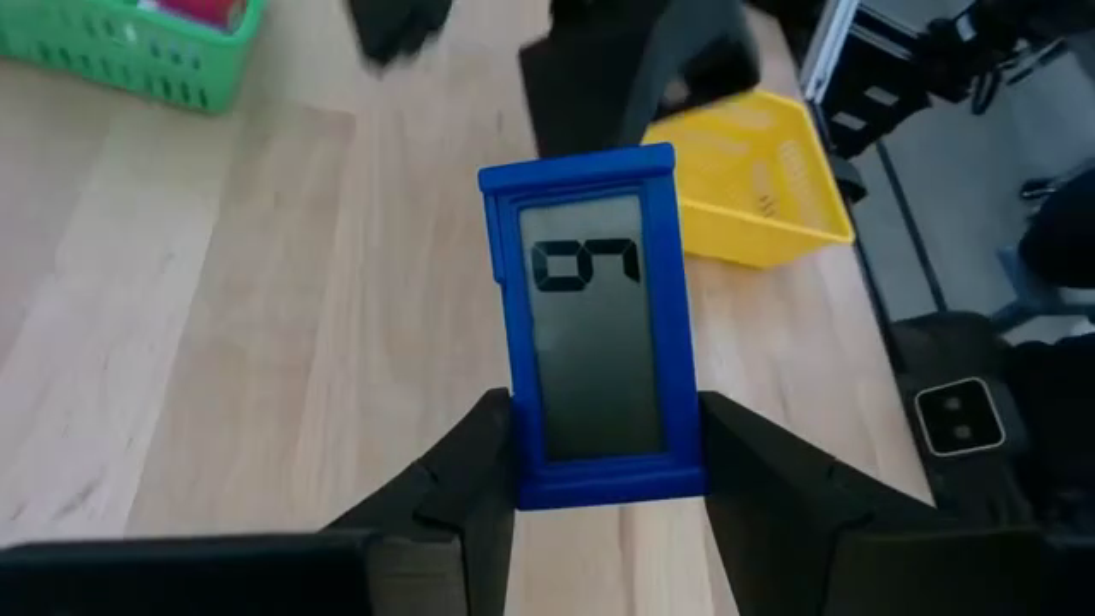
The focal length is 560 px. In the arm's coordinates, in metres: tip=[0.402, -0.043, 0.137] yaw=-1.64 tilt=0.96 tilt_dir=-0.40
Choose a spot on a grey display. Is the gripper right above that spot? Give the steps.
Grey display: pixel (591, 317)
Spot straight below the gripper: (603, 410)
Offset right in the image ≈ -0.010 m
Offset up in the image ≈ 0.011 m
Image right, in the arm's axes = (cos(yaw), sin(yaw)) = (cos(-1.64), sin(-1.64)) = (-0.069, -0.998)
Image up, in the arm's axes = (-sin(yaw), cos(yaw)) = (0.998, -0.069)
Move = offset right × image right + offset up × image up = -0.010 × (-0.069, -0.998) + 0.011 × (0.998, -0.069) = (0.012, 0.009) m
Goal = tip + move = (0.402, -0.043) + (0.012, 0.009) = (0.414, -0.034) m
Length of the move = √(0.012² + 0.009²) = 0.015 m
Lined up (within 0.02 m)? 0.015 < 0.02, so yes
